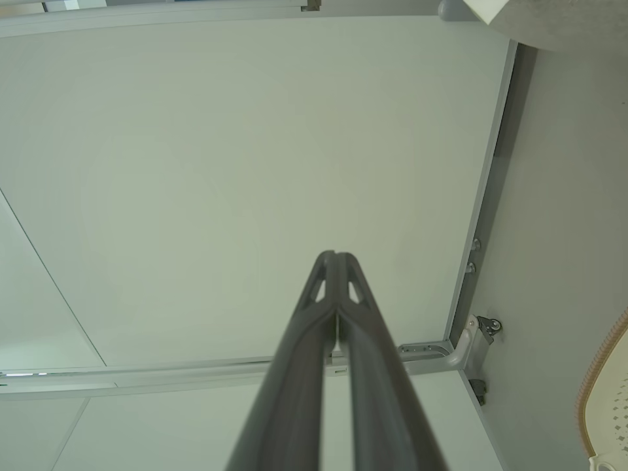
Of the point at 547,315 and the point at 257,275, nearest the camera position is the point at 547,315.
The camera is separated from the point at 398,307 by 39 inches.
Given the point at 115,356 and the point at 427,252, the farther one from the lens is the point at 115,356.
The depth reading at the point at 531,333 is 29 inches.
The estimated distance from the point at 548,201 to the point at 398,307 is 20 inches.
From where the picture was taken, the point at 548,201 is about 26 inches away.
